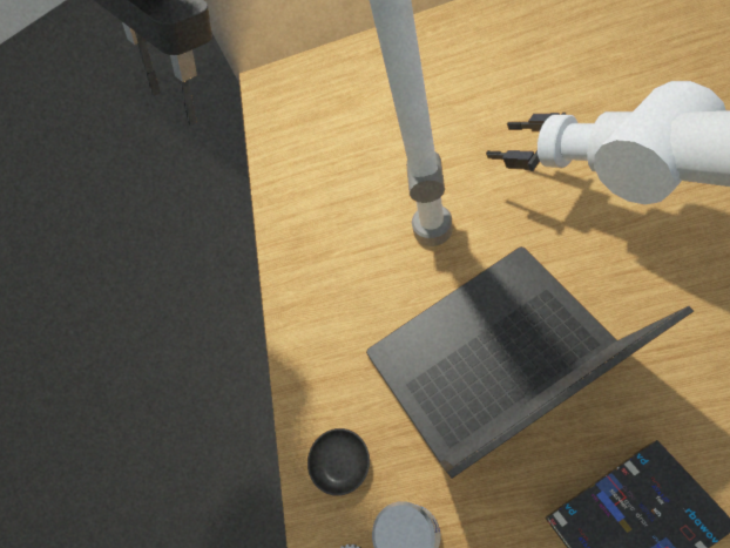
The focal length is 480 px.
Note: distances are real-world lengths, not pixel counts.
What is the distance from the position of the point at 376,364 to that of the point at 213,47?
2241 millimetres

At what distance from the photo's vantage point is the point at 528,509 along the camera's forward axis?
24.48 inches

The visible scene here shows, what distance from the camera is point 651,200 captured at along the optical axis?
2.028ft

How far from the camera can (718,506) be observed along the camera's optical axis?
0.56 meters

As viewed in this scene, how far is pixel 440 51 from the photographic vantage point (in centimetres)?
105.4

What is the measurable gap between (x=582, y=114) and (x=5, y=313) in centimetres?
217.3

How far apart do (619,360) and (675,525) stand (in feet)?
0.78

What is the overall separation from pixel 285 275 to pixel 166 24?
19.14 inches

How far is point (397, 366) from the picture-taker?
29.03 inches

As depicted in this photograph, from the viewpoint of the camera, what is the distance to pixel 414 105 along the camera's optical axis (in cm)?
58.1

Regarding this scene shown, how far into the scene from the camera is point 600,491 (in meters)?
0.59

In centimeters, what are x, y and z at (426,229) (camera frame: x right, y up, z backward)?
(10.4, 7.3, -81.5)

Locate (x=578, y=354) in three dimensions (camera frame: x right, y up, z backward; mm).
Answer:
(306, -118, -690)

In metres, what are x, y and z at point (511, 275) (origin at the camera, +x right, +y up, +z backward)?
(0.233, -0.004, -0.770)

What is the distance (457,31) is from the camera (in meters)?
1.07

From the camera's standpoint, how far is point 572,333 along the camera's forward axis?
2.316 ft
